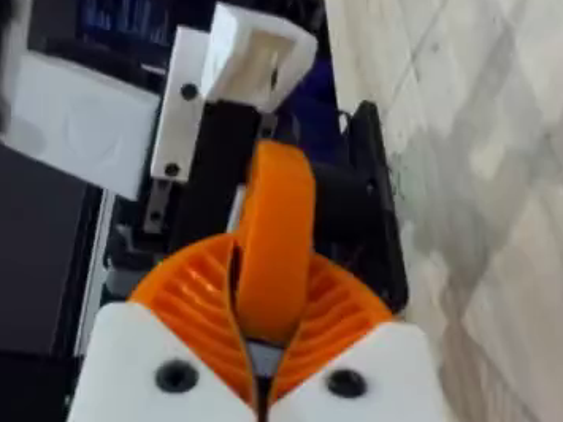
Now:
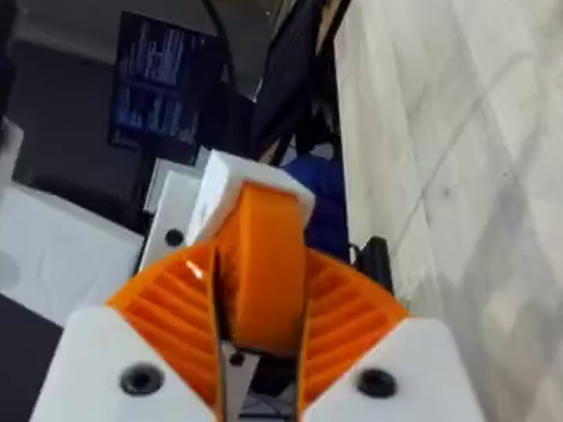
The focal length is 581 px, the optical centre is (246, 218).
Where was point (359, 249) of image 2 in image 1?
[350, 115]
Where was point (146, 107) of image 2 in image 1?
[114, 6]
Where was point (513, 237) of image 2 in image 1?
[500, 75]
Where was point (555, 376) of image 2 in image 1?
[538, 188]
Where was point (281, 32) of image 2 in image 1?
out of view
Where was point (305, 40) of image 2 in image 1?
out of view
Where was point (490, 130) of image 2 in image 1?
out of view
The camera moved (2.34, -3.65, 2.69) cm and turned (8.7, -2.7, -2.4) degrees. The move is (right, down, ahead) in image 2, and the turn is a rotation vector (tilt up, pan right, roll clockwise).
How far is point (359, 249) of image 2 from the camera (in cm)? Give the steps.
Match in image 1: (350, 115)
Lens distortion: small
Without the rotation = (350, 115) rotated by (-8.7, 2.7, 2.4) degrees = (379, 209)
Shift in y = 209 - 249 = -40 px
Pixels from centre = 209 - 218 = -9 px
Depth = (focal length * move down - pixels from centre * move ahead) / shift = (581 * (-3.65) - (-9) * 2.69) / (-40) = (-2120.65 - (-24.21)) / (-40) = -2096.44 / (-40) = 52.4 cm
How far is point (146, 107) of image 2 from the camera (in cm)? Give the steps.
Match in image 1: (114, 6)
Lens distortion: small
Without the rotation = (114, 6) rotated by (-8.7, 2.7, 2.4) degrees = (154, 98)
Shift in y = 98 - 107 = -9 px, too small to triangulate
Estimated depth: about 221.7 cm
